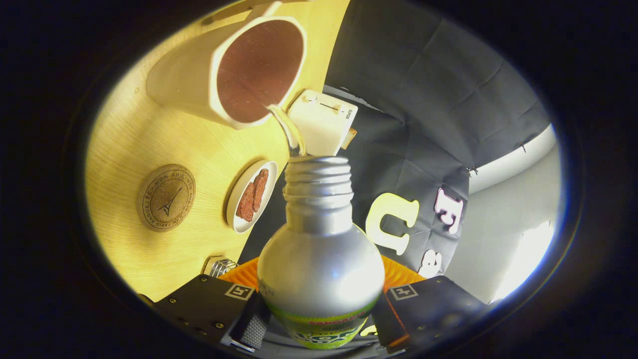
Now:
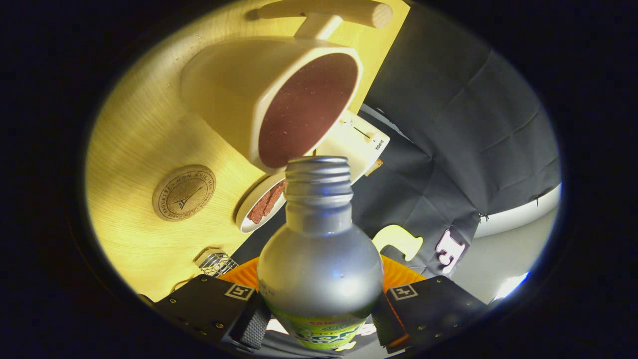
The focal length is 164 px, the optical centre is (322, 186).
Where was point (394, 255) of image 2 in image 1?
[394, 224]
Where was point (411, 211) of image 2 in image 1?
[399, 176]
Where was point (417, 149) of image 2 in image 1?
[388, 117]
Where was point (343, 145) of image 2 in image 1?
[313, 121]
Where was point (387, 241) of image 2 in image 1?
[384, 211]
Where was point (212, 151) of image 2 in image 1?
[182, 147]
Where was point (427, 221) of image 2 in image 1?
[417, 183]
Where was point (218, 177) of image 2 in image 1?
[195, 175]
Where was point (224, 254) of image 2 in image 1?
[228, 260]
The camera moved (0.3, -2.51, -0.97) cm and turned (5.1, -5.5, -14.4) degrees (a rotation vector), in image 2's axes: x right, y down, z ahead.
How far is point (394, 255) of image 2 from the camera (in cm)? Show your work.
Same point in image 1: (394, 224)
Lens distortion: too large to triangulate
Estimated depth ≈ 69.1 cm
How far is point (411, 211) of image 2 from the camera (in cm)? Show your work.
Same point in image 1: (399, 176)
Lens distortion: too large to triangulate
Estimated depth ≈ 76.5 cm
